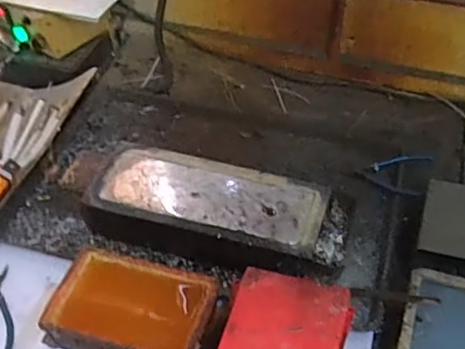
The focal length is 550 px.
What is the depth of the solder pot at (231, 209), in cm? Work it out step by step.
Endpoints: (84, 193), (343, 252)
Actual size ≈ 40.4 cm
Apparent size = √((343 - 84)² + (252 - 193)²) = 266 px
Depth = focal length × actual size / apparent size = 550 × 40.4 / 266 = 83.5 cm
